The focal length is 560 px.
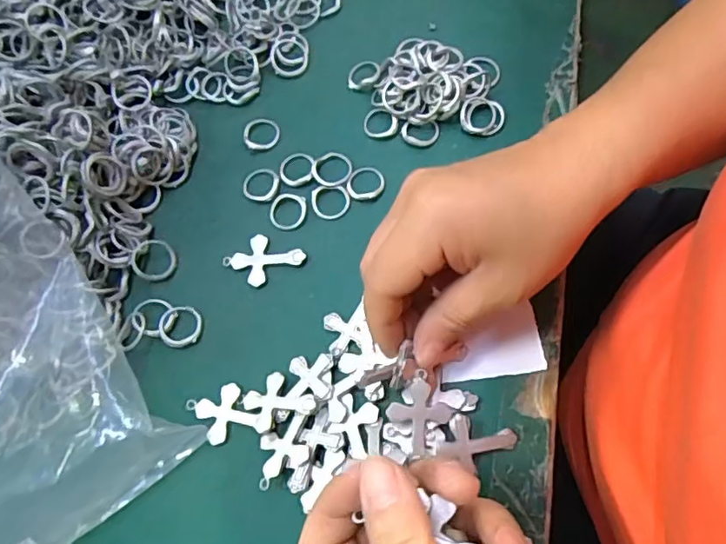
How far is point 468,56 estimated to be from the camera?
0.33 meters

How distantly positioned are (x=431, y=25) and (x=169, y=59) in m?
0.16

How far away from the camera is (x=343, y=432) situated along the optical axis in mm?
267

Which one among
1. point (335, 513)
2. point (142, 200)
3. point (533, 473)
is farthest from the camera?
point (142, 200)

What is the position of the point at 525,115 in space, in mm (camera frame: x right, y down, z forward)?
(94, -91, 317)

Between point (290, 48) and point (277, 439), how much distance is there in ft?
0.77

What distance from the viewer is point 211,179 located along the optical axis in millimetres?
334

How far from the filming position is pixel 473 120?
12.76 inches

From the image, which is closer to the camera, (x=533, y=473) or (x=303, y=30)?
(x=533, y=473)

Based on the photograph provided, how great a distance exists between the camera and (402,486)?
0.18 m

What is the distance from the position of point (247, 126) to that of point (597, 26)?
1076mm

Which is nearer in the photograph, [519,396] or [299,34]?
[519,396]

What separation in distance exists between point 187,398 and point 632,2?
126.1 centimetres

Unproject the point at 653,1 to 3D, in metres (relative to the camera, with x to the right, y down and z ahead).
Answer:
(0.623, -0.582, 1.150)

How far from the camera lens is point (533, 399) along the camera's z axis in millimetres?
266

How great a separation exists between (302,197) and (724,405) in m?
0.23

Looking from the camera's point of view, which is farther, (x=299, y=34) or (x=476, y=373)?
(x=299, y=34)

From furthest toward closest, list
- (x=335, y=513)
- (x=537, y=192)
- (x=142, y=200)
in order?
(x=142, y=200)
(x=537, y=192)
(x=335, y=513)

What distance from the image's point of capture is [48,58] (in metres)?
0.34

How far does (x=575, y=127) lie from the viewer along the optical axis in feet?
0.78

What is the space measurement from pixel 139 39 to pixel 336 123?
0.13 metres

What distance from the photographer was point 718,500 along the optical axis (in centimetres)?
17.3

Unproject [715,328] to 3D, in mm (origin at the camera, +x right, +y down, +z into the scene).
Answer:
(132, 21, 199)
